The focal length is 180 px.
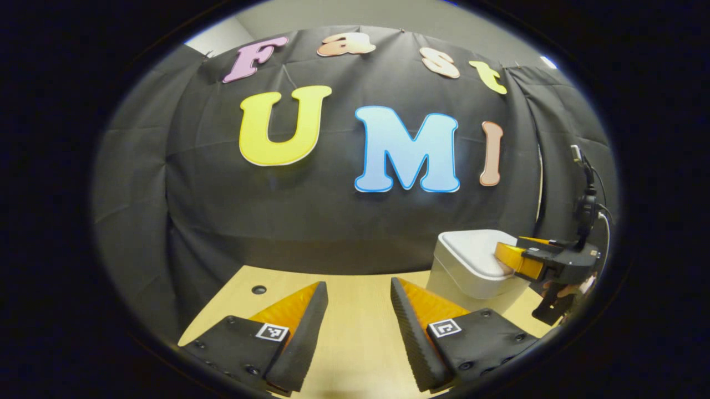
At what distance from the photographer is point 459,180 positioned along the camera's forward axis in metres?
0.553

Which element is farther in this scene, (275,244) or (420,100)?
(275,244)

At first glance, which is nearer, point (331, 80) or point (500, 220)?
point (331, 80)

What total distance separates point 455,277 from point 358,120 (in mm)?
565

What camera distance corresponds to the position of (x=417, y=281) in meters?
0.604

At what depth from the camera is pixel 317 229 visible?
598mm

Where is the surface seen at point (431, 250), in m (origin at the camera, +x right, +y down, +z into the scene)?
(0.291, 0.192, 0.614)

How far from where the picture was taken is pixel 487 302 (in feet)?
0.687

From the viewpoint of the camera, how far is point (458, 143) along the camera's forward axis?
1.734 ft

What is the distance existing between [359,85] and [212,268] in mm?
1151

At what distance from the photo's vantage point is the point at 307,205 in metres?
0.580

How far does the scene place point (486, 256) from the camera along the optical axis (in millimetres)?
263

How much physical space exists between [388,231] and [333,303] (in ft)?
1.110

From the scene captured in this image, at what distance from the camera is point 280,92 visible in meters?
0.482

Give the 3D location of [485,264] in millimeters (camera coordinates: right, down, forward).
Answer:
(232, 118, 237)

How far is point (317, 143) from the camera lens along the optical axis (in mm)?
536

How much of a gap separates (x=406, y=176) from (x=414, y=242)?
27.2 cm

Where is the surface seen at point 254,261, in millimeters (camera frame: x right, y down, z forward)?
(-426, 270, 634)

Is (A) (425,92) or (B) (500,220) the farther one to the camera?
(B) (500,220)

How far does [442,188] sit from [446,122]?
0.910ft

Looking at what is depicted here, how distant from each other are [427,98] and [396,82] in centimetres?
13.2
